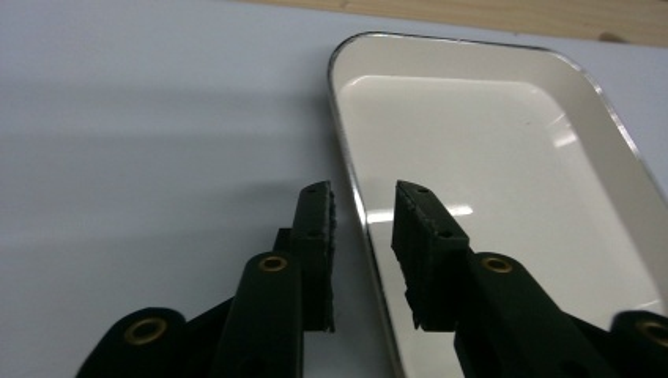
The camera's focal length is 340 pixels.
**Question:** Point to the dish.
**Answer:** (490, 158)

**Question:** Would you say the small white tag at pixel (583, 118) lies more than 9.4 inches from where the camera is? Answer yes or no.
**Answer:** No small white tag in view, so I can't say.

